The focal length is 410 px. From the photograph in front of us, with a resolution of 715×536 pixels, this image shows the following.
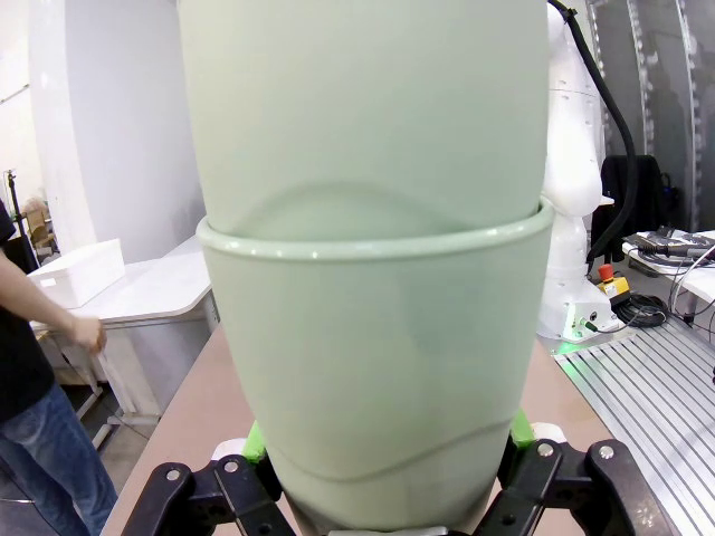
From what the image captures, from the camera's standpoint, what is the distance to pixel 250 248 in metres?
0.068

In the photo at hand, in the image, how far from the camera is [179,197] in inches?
102.81

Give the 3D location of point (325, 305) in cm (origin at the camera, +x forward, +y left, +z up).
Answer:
(6.8, 0.6, -0.5)

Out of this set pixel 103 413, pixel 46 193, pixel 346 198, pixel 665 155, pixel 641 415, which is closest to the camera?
pixel 346 198

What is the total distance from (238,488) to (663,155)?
12.963ft

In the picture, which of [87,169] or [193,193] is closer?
[87,169]

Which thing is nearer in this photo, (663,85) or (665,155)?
(663,85)

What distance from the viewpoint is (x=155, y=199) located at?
2245 millimetres

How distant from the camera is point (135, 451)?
1745mm

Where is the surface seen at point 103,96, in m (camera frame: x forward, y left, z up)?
(1.616, 1.284, 0.900)

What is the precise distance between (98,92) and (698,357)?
8.112 feet

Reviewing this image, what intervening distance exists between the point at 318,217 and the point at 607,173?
261.1 centimetres

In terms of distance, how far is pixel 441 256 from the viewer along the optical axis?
0.064 m

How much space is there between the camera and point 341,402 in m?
0.077

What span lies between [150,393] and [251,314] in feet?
7.282

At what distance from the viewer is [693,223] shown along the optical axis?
253.3cm

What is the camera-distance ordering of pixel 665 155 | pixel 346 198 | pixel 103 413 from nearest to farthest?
pixel 346 198
pixel 103 413
pixel 665 155

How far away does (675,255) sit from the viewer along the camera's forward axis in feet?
2.983

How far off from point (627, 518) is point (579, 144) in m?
0.758

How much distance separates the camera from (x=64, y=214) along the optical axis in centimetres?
150.0

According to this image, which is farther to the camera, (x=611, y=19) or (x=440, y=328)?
(x=611, y=19)

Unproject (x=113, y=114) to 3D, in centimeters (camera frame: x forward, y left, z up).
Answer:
(173.1, 128.0, 84.1)
